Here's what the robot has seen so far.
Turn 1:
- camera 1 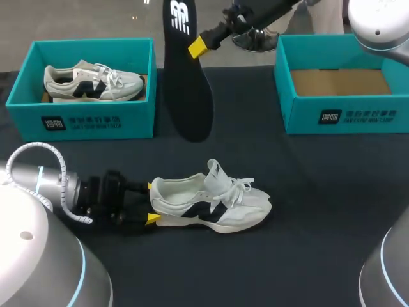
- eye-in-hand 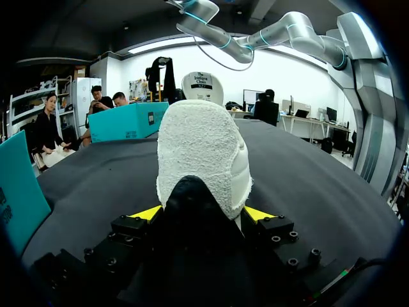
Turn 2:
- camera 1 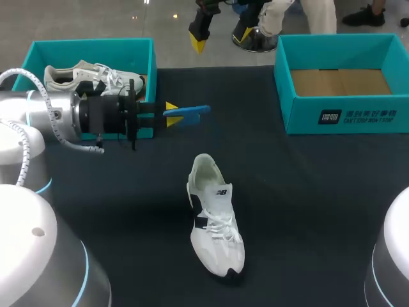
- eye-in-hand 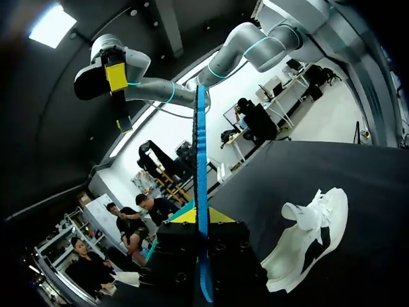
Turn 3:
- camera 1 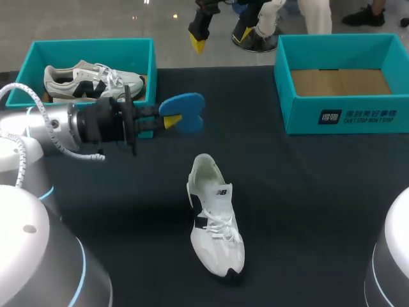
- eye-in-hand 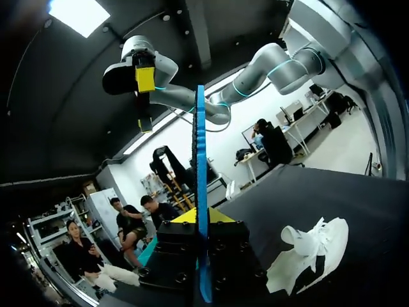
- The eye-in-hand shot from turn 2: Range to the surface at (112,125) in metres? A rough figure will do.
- I'd estimate 2.9 m.
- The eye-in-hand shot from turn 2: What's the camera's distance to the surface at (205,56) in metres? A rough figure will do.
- I'd say 2.6 m.
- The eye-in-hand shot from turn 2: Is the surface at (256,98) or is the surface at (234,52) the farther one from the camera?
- The surface at (256,98) is more distant.
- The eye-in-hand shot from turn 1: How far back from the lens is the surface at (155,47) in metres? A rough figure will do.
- Somewhere near 2.3 m.
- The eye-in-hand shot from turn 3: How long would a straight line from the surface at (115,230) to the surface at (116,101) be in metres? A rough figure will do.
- approx 2.8 m
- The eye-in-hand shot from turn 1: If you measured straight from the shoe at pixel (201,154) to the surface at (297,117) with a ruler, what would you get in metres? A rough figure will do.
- Straight line: 3.4 m.
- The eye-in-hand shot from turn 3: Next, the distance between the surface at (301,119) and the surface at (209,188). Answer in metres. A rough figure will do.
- Looks like 2.8 m.
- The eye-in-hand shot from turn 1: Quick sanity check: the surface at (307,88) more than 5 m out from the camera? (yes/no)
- no
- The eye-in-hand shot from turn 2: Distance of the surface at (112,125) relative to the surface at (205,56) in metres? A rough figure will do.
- About 2.9 m, straight-line.
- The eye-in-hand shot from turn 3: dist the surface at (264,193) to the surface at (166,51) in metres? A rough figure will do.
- That's roughly 2.9 m.
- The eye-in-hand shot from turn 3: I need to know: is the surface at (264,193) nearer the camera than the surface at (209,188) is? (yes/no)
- yes
